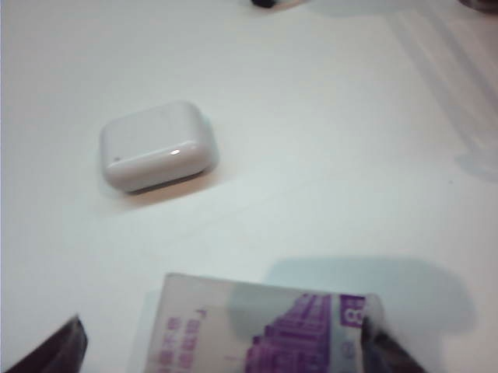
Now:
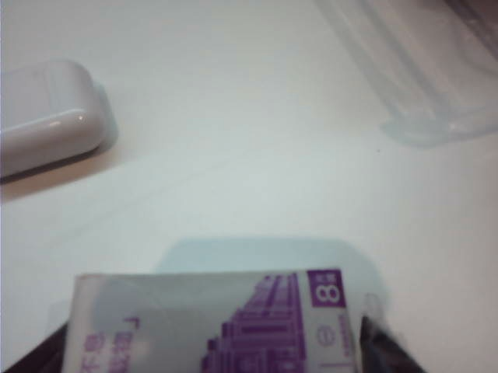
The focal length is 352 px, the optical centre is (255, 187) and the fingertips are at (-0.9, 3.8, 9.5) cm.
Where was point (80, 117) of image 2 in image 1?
[193, 147]
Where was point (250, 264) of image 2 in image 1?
[327, 281]
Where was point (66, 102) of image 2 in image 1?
[183, 135]
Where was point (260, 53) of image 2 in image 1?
[344, 86]
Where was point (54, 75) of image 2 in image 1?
[174, 114]
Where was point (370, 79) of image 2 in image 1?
[448, 112]
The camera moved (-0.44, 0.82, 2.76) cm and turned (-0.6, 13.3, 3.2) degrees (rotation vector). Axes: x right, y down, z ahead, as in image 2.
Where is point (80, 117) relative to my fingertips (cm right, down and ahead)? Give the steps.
Same point in image 1: (193, 147)
Lens distortion: small
Corrected for the turn = (193, 147) rotated by (0.6, -13.3, -3.2) degrees = (101, 146)
Disparity in y = 146 - 117 = 29 px
Pixels from centre = 146 - 187 = -41 px
Depth = (focal length * move down - pixels from centre * move ahead) / disparity = (352 * 0.82 - (-41) * 2.76) / 29 = (288.64 - (-113.16)) / 29 = 401.8 / 29 = 13.9 cm
Right of the camera = (x - centre x) * depth / focal length = (80 - 255) * 13.9 / 352 = -6.9 cm
Down from the camera = (y - centre y) * depth / focal length = (117 - 187) * 13.9 / 352 = -2.8 cm
Offset = (right, down, depth) - fingertips = (-6.9, -2.8, 13.9) - (-0.9, 3.8, 9.5) = (-6.0, -6.6, 4.4) cm
Between the fingers? no
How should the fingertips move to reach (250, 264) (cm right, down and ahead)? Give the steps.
Same point in image 1: (327, 281)
Lens distortion: small
Corrected for the turn = (327, 281) rotated by (0.6, -13.3, -3.2) degrees = (249, 273)
Disparity in y = 273 - 264 = 9 px, too small to triangulate
Depth ~ 13.2 cm
Right of the camera = (x - centre x) * depth / focal length = (250 - 255) * 13.2 / 352 = -0.2 cm
Down from the camera = (y - centre y) * depth / focal length = (264 - 187) * 13.2 / 352 = 2.9 cm
Offset = (right, down, depth) - fingertips = (-0.2, 2.9, 13.2) - (-0.9, 3.8, 9.5) = (0.7, -0.9, 3.7) cm
Between the fingers? no
